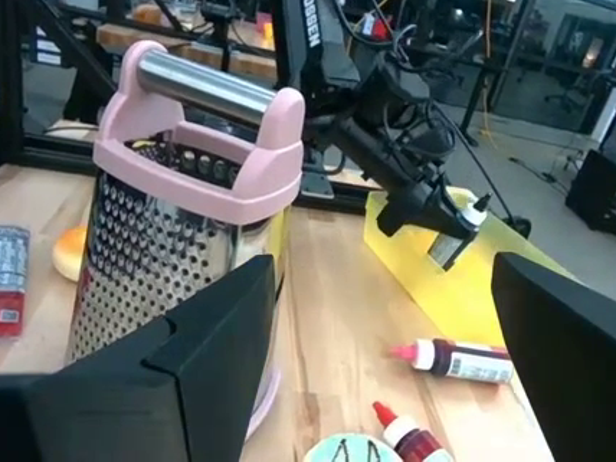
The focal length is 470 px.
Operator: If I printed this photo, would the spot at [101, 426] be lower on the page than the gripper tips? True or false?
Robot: True
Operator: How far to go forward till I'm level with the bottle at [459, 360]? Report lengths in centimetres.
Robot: 26.8 centimetres
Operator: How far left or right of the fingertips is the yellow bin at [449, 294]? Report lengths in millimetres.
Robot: Right by 99 millimetres
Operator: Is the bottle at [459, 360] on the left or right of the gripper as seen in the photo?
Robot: Right
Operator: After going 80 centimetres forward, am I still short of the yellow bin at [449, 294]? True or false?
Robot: False
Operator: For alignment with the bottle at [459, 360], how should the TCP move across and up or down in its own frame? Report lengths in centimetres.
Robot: Right by 9.4 centimetres / down by 24.5 centimetres
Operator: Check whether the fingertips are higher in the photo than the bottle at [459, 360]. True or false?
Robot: True
